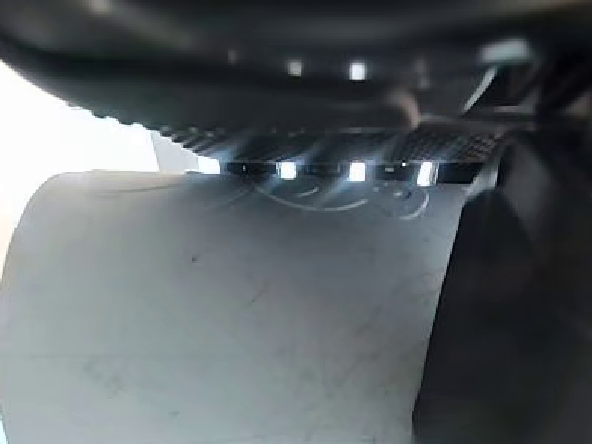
- How far into the scene is the spot at pixel (192, 343), counting from the camera? (Unit: centimetres)
- ~7.7cm
- How far off is the spot at pixel (416, 419) from the spot at pixel (299, 320)? (Unit: centimetres)
- ~2.5cm
- How far does the spot at pixel (416, 419) lie from the point of view of this shot? (Unit: centimetres)
- ~6.7cm
- From the spot at pixel (414, 361), how far is the spot at pixel (192, 343)? (Unit: centimetres)
- ~3.8cm
